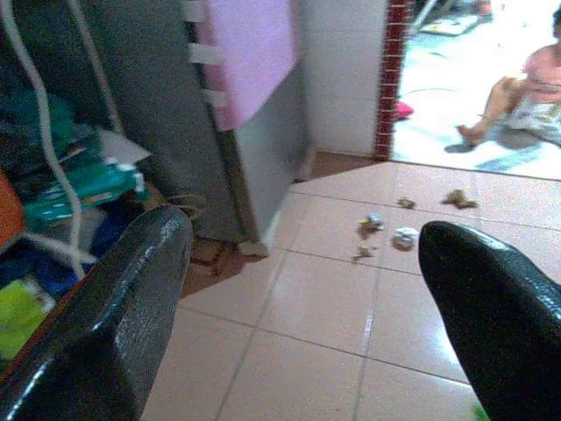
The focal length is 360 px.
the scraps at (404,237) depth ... 41.9 in
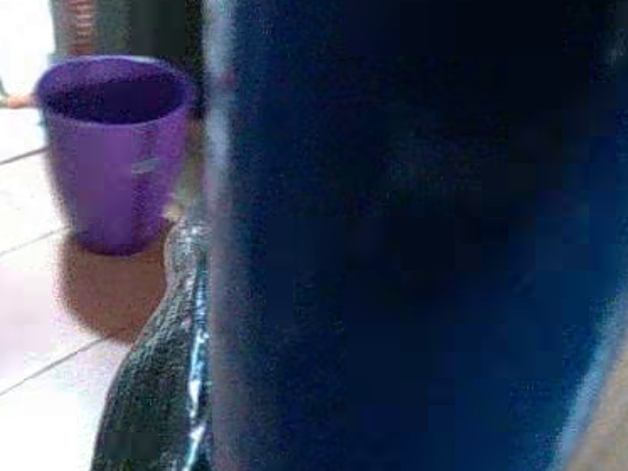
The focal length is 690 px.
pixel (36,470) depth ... 34.1 in
